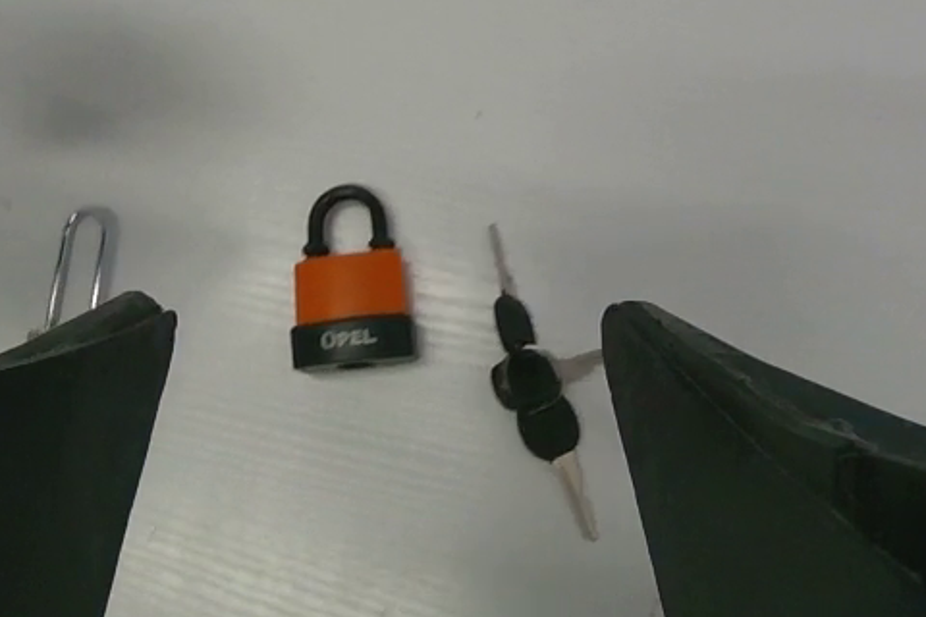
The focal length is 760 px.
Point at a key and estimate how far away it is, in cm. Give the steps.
Location: (548, 429)
Edges: (542, 410), (595, 539)
Size in the image = sqrt((595 - 542)**2 + (539 - 410)**2) = 139 px
Physical size ~ 4.9 cm
Distance = focal length * physical size / size in the image = 760 * 4.9 / 139 = 26.8 cm
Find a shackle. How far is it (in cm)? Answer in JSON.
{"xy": [352, 191], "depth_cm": 30.3}
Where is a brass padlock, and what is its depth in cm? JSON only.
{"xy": [107, 249], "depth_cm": 32.1}
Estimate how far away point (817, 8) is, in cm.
30.2
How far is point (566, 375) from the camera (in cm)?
28.0
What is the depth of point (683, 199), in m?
0.292
